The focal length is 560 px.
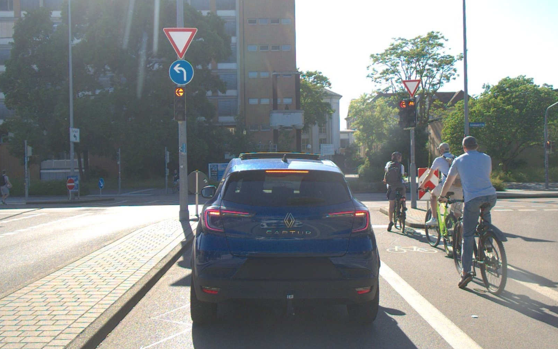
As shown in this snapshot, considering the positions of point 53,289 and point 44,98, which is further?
point 44,98

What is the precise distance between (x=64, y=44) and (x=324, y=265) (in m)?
50.6

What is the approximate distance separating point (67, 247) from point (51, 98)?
140 ft

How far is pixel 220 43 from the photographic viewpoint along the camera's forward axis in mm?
55869

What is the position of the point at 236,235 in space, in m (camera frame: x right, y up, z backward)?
(-0.37, -0.51, -4.88)

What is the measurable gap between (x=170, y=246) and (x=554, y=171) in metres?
43.8

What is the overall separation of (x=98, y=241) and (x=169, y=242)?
2.08 m

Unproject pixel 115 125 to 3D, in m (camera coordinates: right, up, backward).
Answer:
(-14.57, 4.15, -49.66)

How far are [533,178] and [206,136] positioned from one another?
3307cm

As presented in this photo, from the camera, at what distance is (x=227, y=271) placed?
486 centimetres

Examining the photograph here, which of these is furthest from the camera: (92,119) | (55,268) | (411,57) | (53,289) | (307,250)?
(411,57)

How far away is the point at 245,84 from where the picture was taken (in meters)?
79.2

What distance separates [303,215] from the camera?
4.87 meters

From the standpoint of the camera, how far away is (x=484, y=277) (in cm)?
732

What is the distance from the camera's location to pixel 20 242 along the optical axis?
11765 millimetres

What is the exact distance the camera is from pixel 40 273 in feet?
25.5

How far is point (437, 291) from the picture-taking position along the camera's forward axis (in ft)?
22.4

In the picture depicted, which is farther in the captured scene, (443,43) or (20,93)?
(443,43)

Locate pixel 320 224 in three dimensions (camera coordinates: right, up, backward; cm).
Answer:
(37, -41, -489)

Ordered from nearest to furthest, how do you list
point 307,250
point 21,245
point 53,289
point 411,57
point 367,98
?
point 307,250, point 53,289, point 21,245, point 411,57, point 367,98

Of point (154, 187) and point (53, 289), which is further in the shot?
point (154, 187)

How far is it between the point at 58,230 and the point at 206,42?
4307cm

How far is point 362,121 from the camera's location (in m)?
76.7
